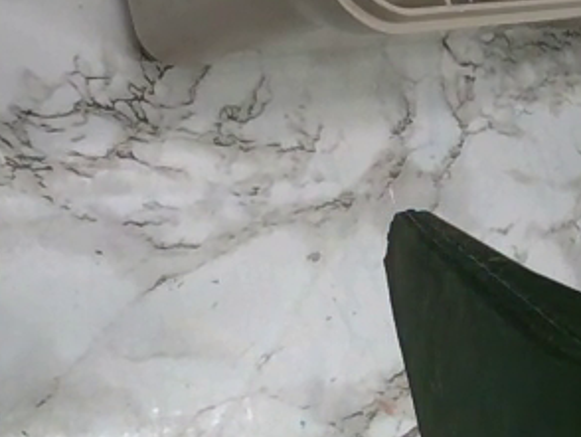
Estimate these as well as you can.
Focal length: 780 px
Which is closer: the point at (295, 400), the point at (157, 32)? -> point at (157, 32)
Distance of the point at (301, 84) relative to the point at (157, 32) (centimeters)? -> 7.9
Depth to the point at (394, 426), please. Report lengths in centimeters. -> 31.9
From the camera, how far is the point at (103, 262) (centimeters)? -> 24.1
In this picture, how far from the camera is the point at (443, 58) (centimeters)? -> 35.6
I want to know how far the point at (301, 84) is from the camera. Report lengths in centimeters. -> 29.9
